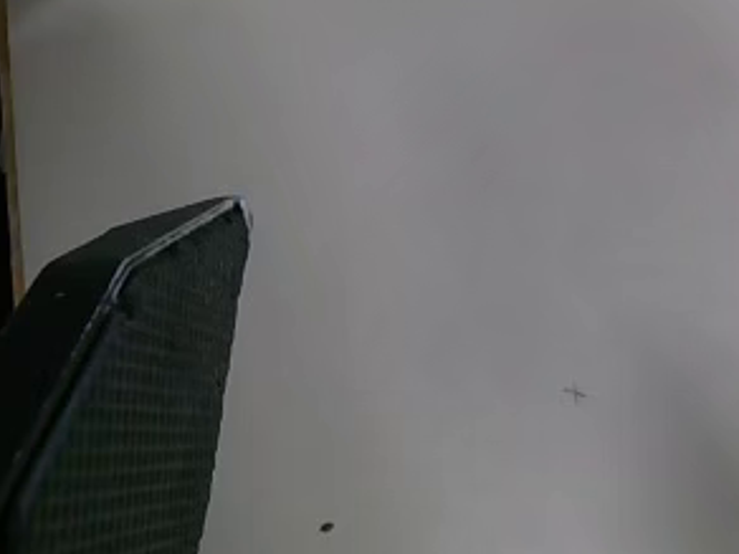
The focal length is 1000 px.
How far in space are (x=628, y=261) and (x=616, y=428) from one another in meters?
0.045

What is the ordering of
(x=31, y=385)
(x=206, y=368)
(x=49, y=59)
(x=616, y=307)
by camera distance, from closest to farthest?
(x=31, y=385)
(x=206, y=368)
(x=616, y=307)
(x=49, y=59)

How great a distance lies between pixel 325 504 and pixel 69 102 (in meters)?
0.179

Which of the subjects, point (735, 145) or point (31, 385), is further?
point (735, 145)

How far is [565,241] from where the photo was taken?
24.8 cm

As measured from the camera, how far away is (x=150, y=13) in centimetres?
36.3

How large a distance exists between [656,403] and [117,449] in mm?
161

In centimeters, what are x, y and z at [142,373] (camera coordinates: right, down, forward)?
(-1.6, 0.7, 7.8)

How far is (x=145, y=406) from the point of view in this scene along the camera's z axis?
7.8 centimetres

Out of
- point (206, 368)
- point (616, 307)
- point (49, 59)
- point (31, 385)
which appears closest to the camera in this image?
point (31, 385)

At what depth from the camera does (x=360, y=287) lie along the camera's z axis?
10.06 inches

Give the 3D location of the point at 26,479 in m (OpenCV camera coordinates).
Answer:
(-0.020, 0.012, 0.063)

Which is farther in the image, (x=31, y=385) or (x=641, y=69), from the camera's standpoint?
(x=641, y=69)

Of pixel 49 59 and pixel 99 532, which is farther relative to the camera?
pixel 49 59

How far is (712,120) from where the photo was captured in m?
0.262

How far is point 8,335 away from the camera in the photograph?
0.242 feet

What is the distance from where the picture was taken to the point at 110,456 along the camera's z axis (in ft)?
0.236

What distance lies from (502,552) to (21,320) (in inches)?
5.79

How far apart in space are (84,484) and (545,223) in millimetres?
196

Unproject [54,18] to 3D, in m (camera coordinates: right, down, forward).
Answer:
(-0.113, -0.094, 0.373)

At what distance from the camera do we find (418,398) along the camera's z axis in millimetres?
231

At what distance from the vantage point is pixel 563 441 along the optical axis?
215 millimetres

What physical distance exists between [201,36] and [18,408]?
29.6cm
